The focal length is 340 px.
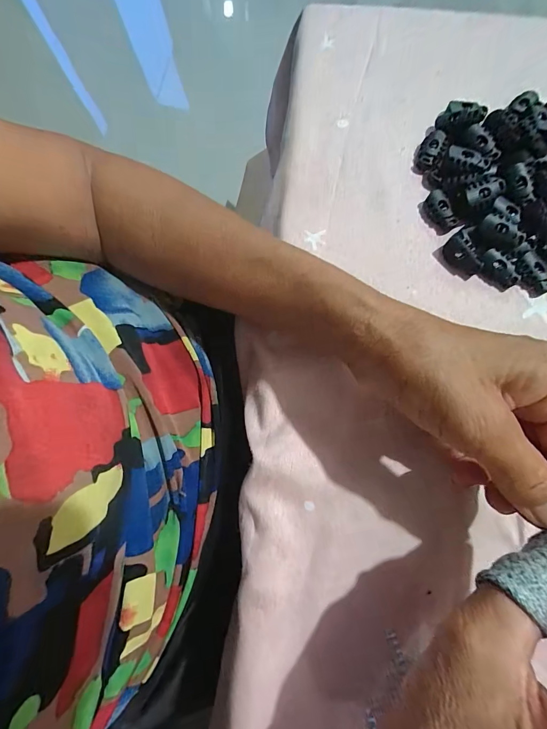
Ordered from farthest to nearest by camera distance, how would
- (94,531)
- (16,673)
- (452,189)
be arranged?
(452,189), (94,531), (16,673)

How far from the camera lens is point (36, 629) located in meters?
0.113

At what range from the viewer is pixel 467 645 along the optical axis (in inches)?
4.95

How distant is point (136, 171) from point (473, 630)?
0.282 m

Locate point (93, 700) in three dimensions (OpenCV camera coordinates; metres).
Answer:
(-0.076, 0.142, 0.144)

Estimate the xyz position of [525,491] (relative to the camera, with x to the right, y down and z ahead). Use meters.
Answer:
(0.104, 0.052, 0.140)

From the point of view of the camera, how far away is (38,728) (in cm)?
11.7

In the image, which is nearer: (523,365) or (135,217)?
(523,365)

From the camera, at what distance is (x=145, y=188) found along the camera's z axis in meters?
0.205

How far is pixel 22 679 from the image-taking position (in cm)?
10.9

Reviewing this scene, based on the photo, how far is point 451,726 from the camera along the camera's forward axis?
0.380 ft

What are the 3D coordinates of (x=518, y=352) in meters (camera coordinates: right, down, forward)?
(0.106, -0.005, 0.148)

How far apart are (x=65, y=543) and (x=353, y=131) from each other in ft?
1.012

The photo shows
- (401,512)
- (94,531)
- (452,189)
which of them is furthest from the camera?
(452,189)

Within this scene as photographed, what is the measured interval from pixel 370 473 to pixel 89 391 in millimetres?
161

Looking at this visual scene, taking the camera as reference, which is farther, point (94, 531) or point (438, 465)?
point (438, 465)

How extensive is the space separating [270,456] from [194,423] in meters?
0.057

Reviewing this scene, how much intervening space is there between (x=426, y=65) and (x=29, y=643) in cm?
40.6

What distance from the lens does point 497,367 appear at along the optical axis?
14.5cm

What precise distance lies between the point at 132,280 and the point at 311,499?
192 millimetres

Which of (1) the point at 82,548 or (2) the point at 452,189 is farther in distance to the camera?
(2) the point at 452,189

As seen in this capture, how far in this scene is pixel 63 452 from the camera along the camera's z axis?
0.412ft

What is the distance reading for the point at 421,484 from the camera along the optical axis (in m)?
0.206
